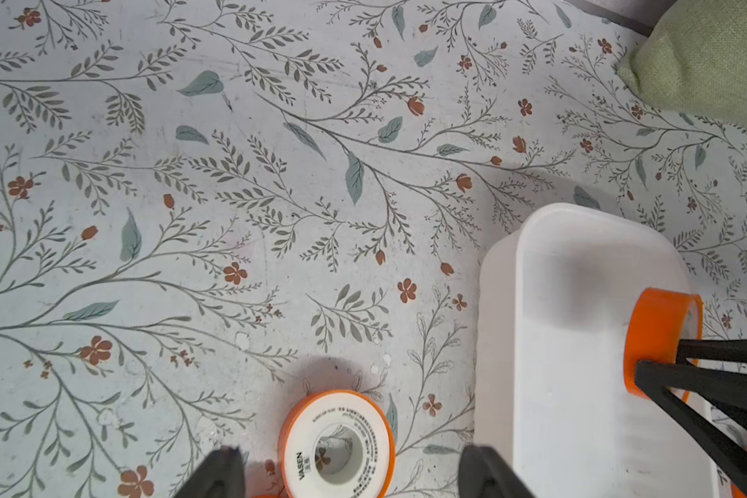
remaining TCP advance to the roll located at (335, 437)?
approximately 0.121 m
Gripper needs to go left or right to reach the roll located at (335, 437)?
left
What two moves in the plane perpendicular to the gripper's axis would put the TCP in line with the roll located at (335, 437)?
0.017 m left; 0.141 m down
